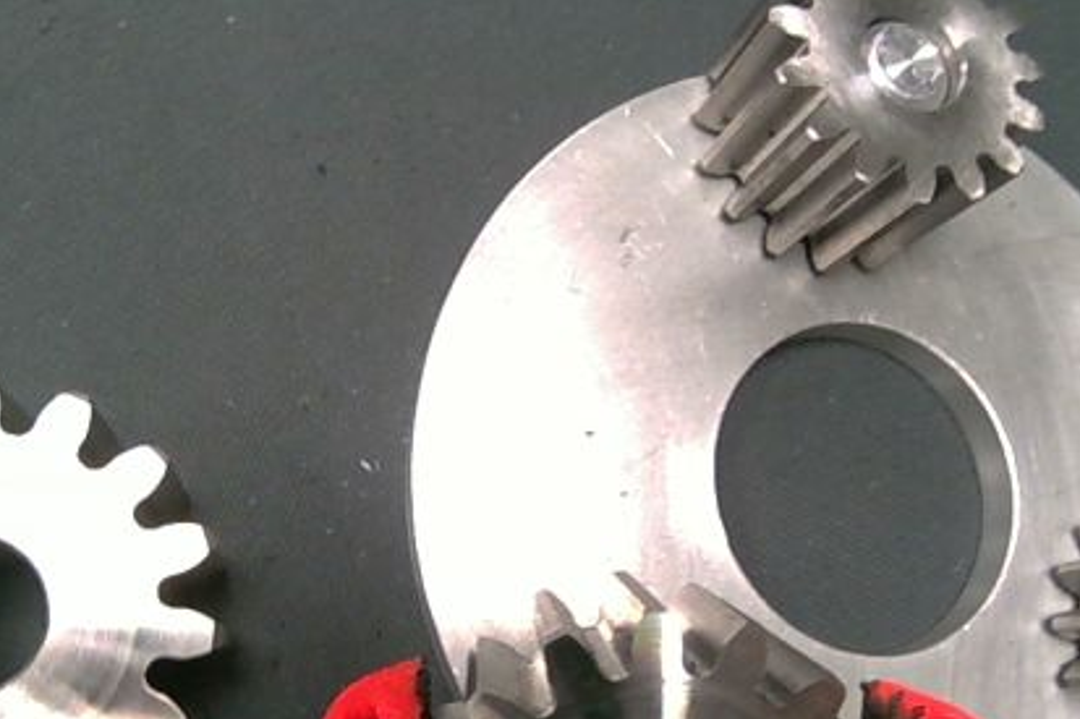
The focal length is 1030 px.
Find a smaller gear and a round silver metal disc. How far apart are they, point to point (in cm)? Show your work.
Smaller gear: at (866, 111), depth ~ 14.2 cm
Round silver metal disc: at (610, 309), depth ~ 14.4 cm
Gap in the image plane ~ 4.5 cm
Depth gap = 14.4 - 14.2 = 0.2 cm
Distance = sqrt(gap in the image plane**2 + depth gap**2) = sqrt(4.5**2 + 0.2**2) = 4.5 cm
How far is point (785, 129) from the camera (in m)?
0.14
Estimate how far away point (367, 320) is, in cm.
15.4
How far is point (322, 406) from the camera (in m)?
0.15
